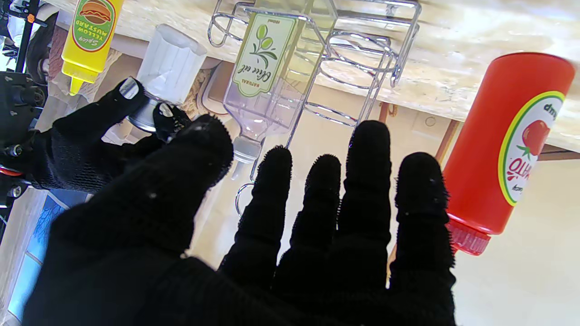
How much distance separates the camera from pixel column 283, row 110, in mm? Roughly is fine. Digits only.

177

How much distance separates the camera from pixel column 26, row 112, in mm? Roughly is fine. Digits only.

215

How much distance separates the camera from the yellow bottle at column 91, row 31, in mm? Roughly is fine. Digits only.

318

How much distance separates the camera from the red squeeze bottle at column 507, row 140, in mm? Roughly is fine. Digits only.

155

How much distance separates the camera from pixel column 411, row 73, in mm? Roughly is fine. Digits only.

247

